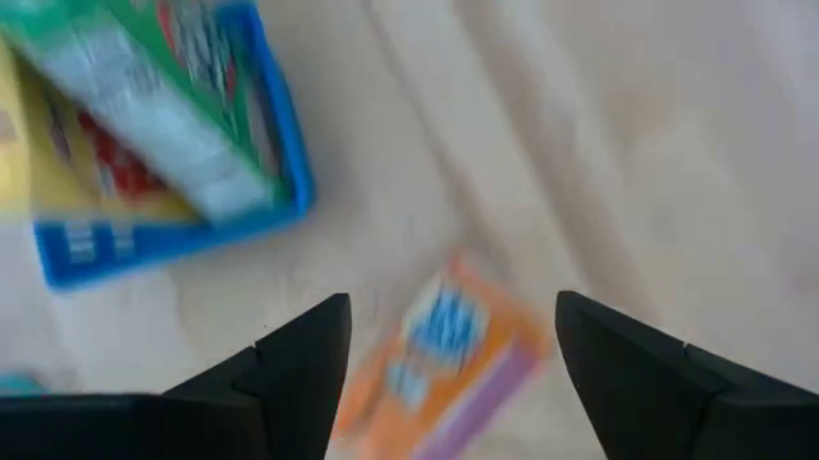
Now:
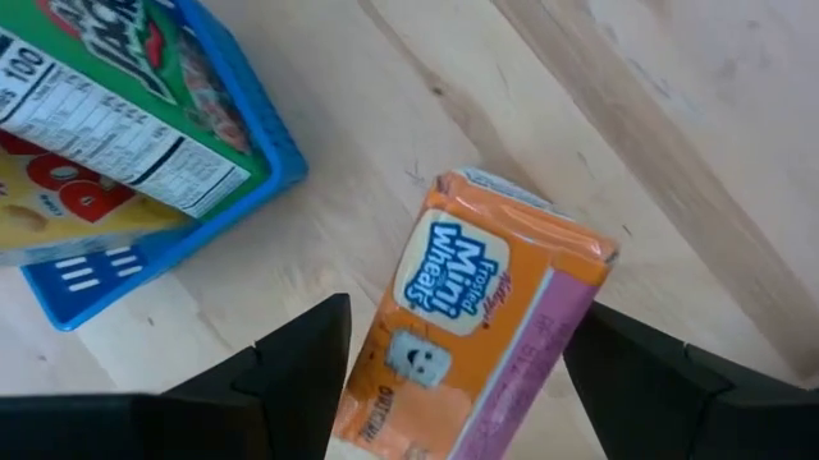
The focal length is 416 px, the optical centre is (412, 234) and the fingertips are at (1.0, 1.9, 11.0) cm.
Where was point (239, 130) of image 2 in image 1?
[276, 161]
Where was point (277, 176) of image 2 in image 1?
[300, 204]
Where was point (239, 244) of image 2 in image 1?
[237, 252]
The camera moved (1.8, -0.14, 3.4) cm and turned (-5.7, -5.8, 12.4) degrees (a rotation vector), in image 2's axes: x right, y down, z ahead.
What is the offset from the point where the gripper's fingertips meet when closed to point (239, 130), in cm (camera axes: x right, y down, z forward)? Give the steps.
Match in image 1: (276, 161)
Lens distortion: small
Corrected for the turn = (276, 161) rotated by (5.7, 5.8, -12.4) degrees = (302, 147)
Disparity in x = 302 - 239 = 63 px
Pixels from centre = 302 - 412 = -110 px
Depth = (focal length * move right - pixels from centre * move ahead) / disparity = (416 * 1.8 - (-110) * 3.4) / 63 = (748.8 - (-374)) / 63 = 1122.8 / 63 = 17.8 cm
Right of the camera = (x - centre x) * depth / focal length = (239 - 412) * 17.8 / 416 = -7.4 cm
Down from the camera = (y - centre y) * depth / focal length = (130 - 234) * 17.8 / 416 = -4.5 cm
Offset = (right, down, depth) - fingertips = (-7.4, -4.5, 17.8) - (1.0, 1.9, 11.0) = (-8.4, -6.4, 6.8) cm
Is that point where the fingertips would close? no
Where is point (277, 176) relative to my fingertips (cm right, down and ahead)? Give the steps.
Match in image 1: (300, 204)
Lens distortion: small
Corrected for the turn = (300, 204) rotated by (5.7, 5.8, -12.4) degrees = (335, 183)
Disparity in x = 335 - 277 = 58 px
Pixels from centre = 335 - 412 = -77 px
Depth = (focal length * move right - pixels from centre * move ahead) / disparity = (416 * 1.8 - (-77) * 3.4) / 58 = (748.8 - (-261.8)) / 58 = 1010.6 / 58 = 17.4 cm
Right of the camera = (x - centre x) * depth / focal length = (277 - 412) * 17.4 / 416 = -5.6 cm
Down from the camera = (y - centre y) * depth / focal length = (176 - 234) * 17.4 / 416 = -2.4 cm
Offset = (right, down, depth) - fingertips = (-5.6, -2.4, 17.4) - (1.0, 1.9, 11.0) = (-6.6, -4.3, 6.4) cm
Is that point where the fingertips would close? no
